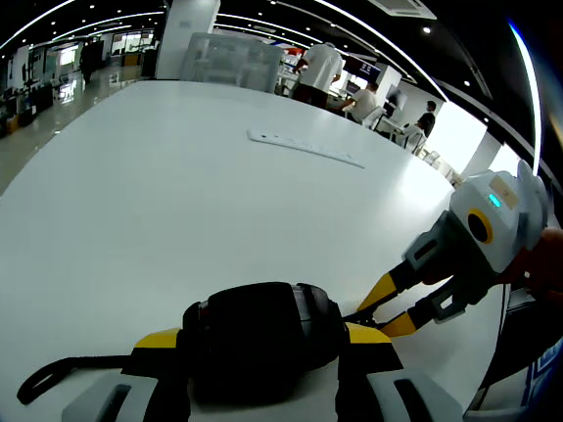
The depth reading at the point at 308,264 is 195 millimetres.
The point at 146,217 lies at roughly 172 millimetres from the camera.
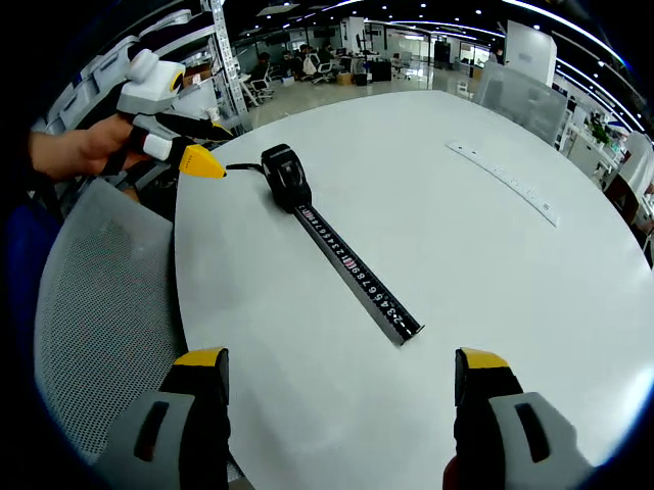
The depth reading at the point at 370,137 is 431 millimetres.
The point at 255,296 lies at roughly 233 millimetres from the camera.
